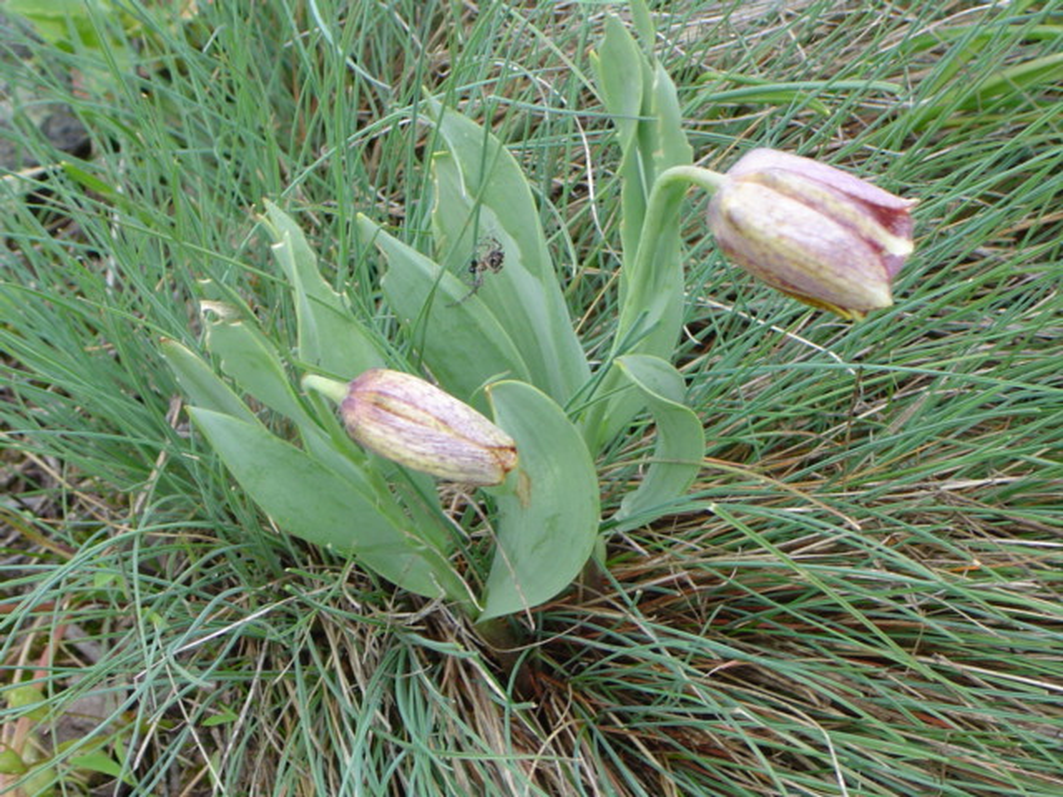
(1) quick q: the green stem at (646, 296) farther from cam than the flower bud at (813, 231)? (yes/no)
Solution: yes
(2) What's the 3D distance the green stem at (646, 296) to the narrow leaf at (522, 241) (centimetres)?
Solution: 3.2 centimetres
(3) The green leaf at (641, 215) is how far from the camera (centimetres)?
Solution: 33.5 centimetres
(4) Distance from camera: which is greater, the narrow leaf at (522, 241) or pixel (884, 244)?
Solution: the narrow leaf at (522, 241)
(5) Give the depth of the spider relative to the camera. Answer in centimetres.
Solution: 35.0 centimetres
